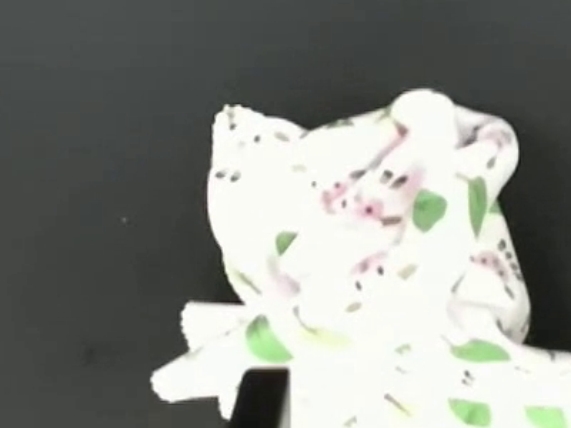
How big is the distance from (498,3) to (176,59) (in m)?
0.099

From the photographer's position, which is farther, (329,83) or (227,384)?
(227,384)

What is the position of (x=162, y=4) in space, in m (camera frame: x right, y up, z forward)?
(-0.036, 0.062, 0.323)

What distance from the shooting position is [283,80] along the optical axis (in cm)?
32.4

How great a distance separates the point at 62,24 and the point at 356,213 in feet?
0.362

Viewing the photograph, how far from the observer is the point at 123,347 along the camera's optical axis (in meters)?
0.363

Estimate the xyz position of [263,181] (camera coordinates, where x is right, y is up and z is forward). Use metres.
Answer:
(-0.006, 0.009, 0.314)

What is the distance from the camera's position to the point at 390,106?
30.6cm

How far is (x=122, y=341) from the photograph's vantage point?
36.2 centimetres

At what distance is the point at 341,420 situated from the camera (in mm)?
327

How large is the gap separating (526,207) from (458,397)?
6.3 centimetres

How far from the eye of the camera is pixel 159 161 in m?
0.339

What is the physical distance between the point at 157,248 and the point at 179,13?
0.077m

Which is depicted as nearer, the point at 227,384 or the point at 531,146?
the point at 531,146

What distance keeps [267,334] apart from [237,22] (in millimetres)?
94

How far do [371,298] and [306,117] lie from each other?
0.064 metres

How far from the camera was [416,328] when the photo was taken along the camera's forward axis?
11.80 inches

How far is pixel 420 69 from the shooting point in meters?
0.314

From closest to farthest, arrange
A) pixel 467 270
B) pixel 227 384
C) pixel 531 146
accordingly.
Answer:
pixel 467 270
pixel 531 146
pixel 227 384

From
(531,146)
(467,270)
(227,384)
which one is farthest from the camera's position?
(227,384)

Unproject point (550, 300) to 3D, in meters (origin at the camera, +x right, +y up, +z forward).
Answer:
(0.085, -0.028, 0.329)

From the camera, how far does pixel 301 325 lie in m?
0.308

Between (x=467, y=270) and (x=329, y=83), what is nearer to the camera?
(x=467, y=270)
